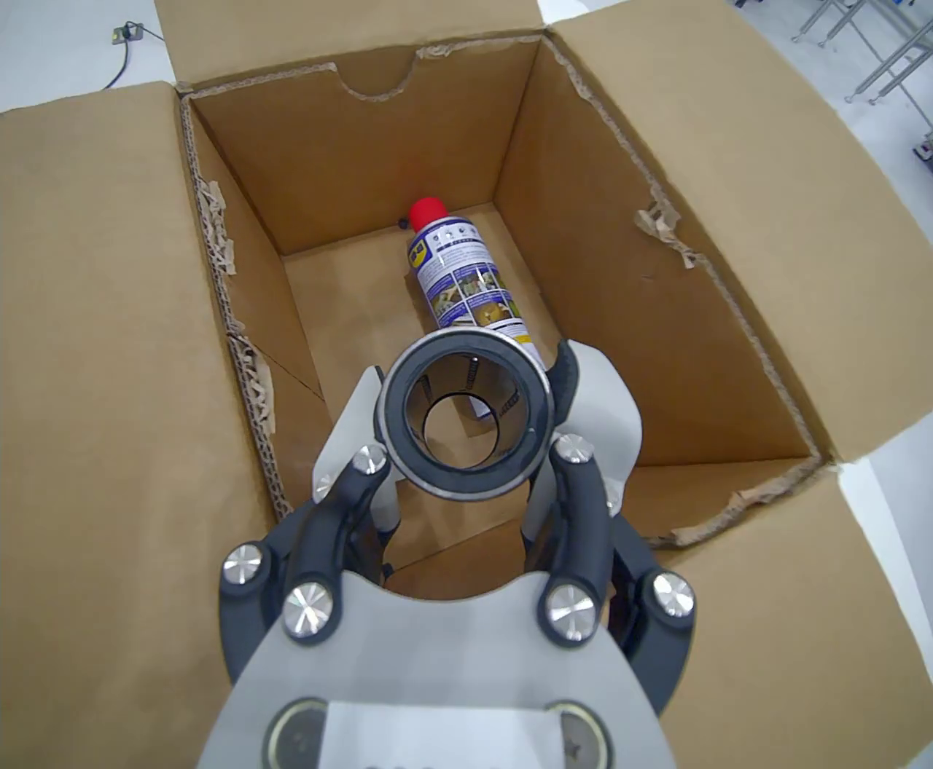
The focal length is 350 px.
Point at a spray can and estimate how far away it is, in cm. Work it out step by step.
Position in the image: (464, 289)
Endpoints: (431, 309), (500, 274)
Apparent size = √((500 - 431)² + (309 - 274)²) = 77 px
Actual size ≈ 5.9 cm
Distance from the camera = focal length × actual size / apparent size = 350 × 5.9 / 77 = 26.8 cm
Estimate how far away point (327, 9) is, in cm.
18.5
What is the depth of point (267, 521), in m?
0.12
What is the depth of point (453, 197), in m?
0.33
